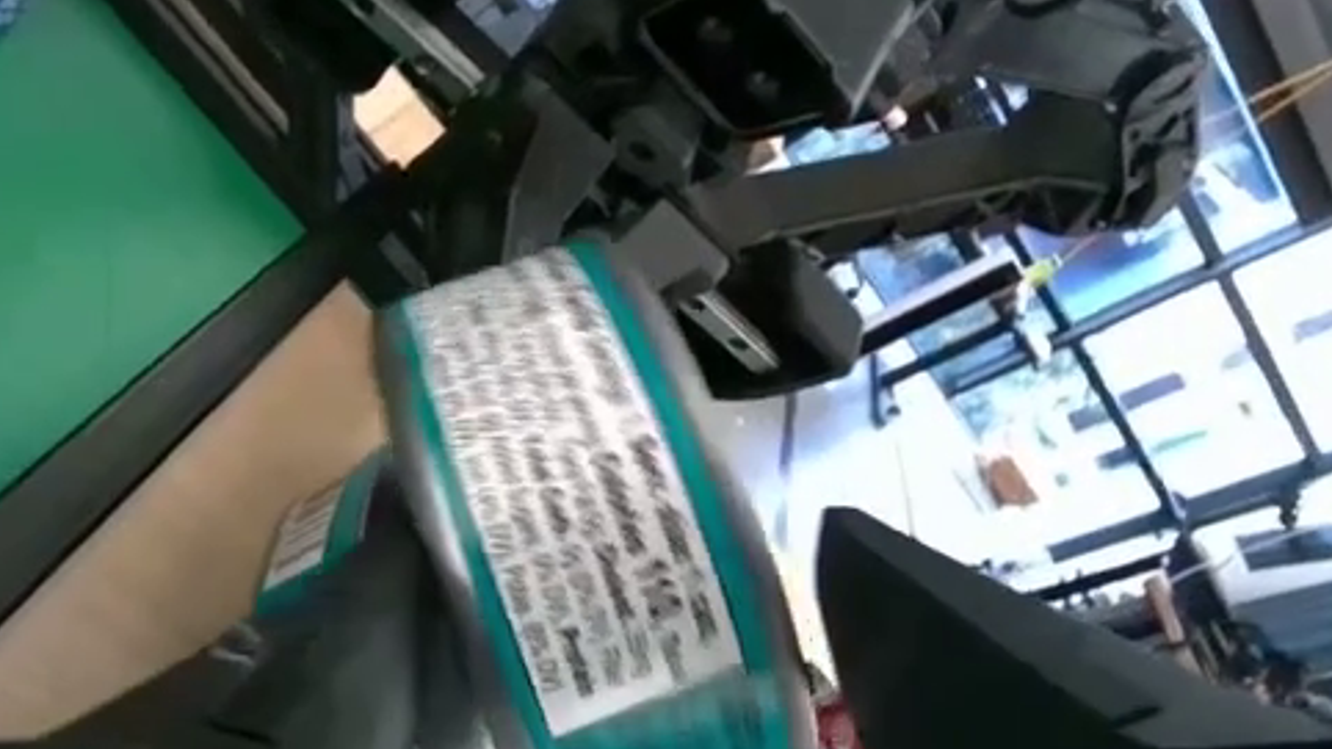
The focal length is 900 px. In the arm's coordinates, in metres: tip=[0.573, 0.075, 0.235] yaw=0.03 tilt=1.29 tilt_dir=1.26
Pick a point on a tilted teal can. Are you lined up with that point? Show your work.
Tilted teal can: pixel (567, 548)
Where the gripper would land if it went straight down: below the image
Offset right in the image ≈ -0.016 m
Offset up in the image ≈ -0.009 m, after correcting for the viewing angle (in raw pixels, the point is above the landing spot)
Image right, in the arm's axes = (cos(yaw), sin(yaw)) = (cos(0.03), sin(0.03)) = (1.000, 0.030)
Image up, in the arm's axes = (-sin(yaw), cos(yaw)) = (-0.030, 1.000)
Move = offset right · image right + offset up · image up = -0.016 · (1.000, 0.030) + (-0.009) · (-0.030, 1.000) = (-0.016, -0.009) m
New position = tip + move = (0.573, 0.075) + (-0.016, -0.009) = (0.557, 0.066) m
Length of the move = √((-0.016)² + (-0.009)²) = 0.018 m
Lined up (within 0.02 m)? 0.018 < 0.02, so yes
